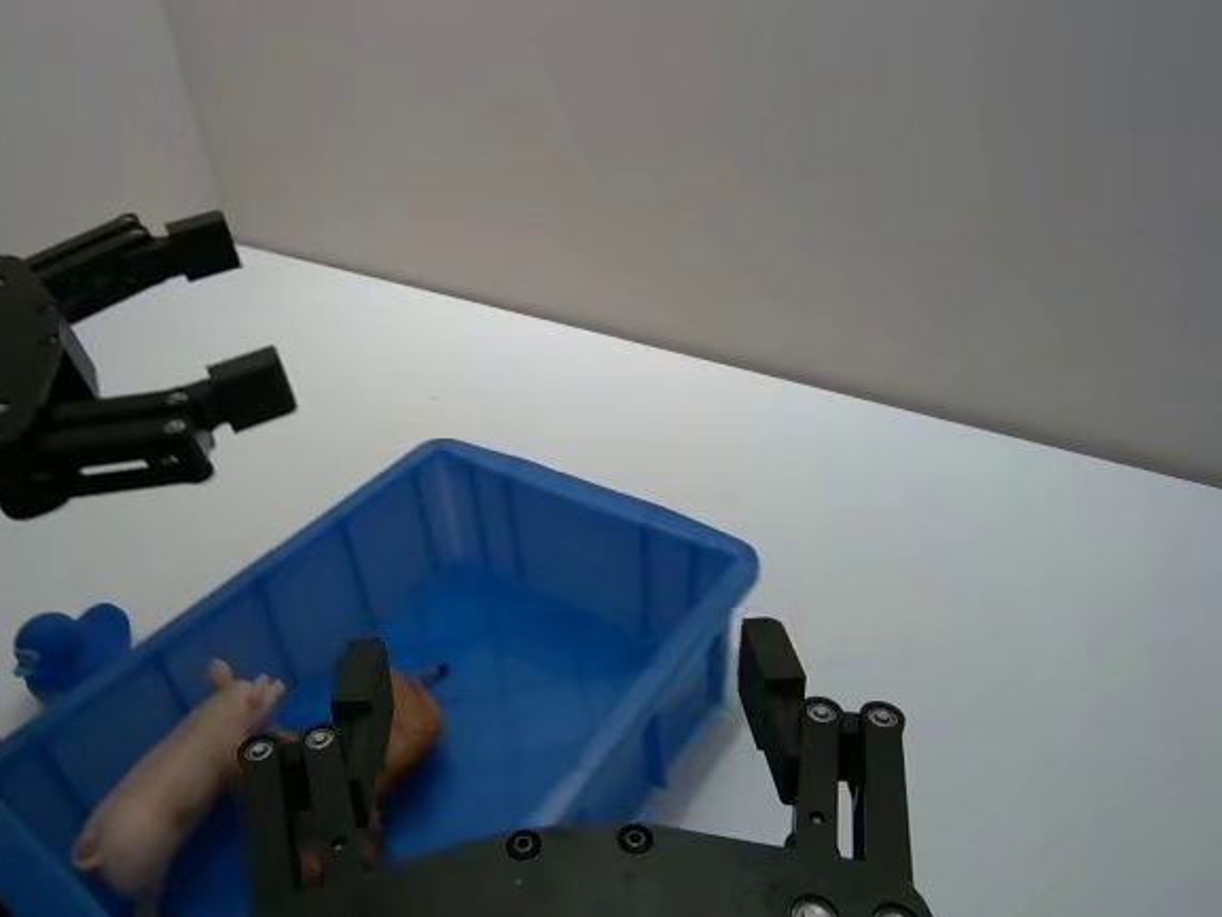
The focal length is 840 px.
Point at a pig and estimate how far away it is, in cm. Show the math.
Location: (132, 835)
Endpoints: (117, 891), (230, 668)
Apparent span = sqrt((230 - 117)^2 + (891 - 668)^2) = 250 px
Real span: about 8.7 cm
Distance = focal length * real span / apparent span = 840 * 8.7 / 250 = 29.2 cm
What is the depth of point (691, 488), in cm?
48.2
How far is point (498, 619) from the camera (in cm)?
40.1
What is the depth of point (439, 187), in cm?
69.0
